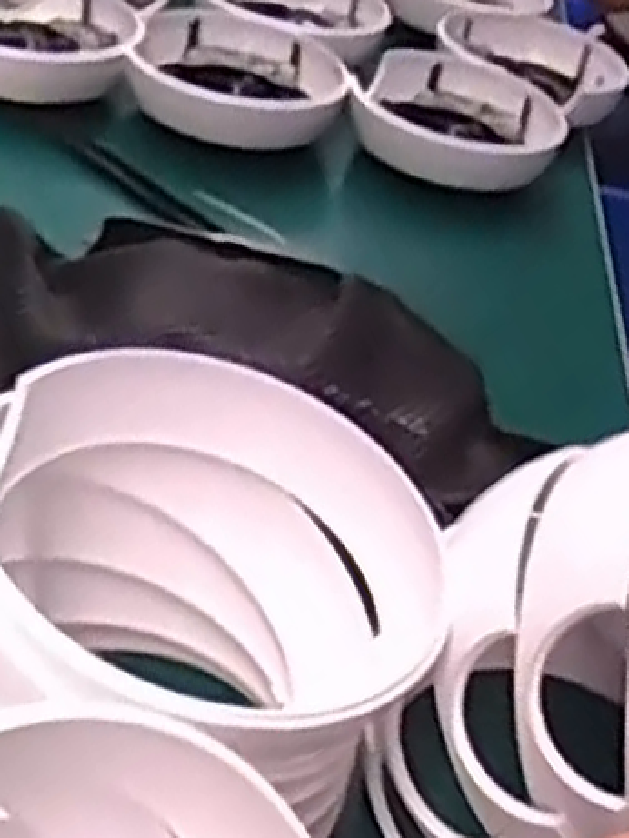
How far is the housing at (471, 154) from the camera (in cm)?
69.3
